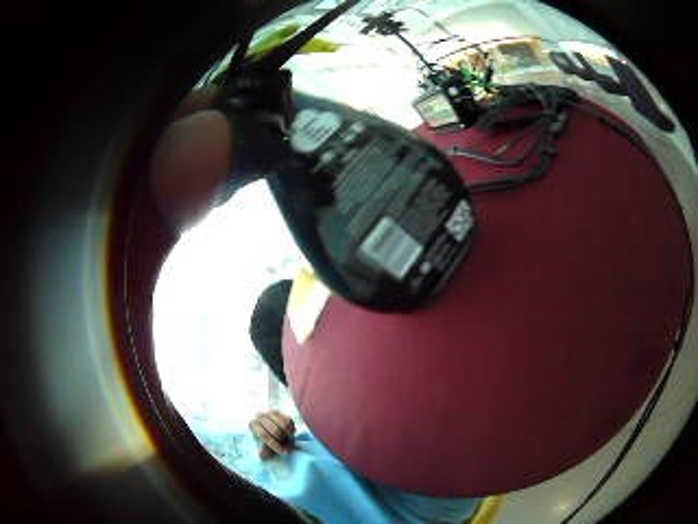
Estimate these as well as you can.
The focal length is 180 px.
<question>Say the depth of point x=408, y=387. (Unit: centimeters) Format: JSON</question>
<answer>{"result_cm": 11.2}</answer>
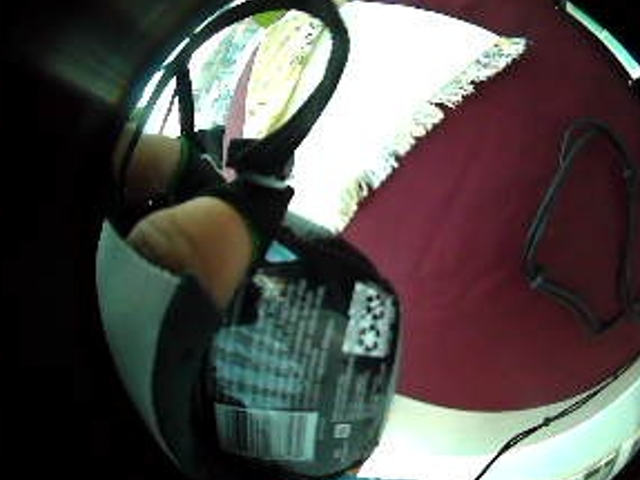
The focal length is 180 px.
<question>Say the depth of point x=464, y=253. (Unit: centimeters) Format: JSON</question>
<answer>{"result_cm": 9.3}</answer>
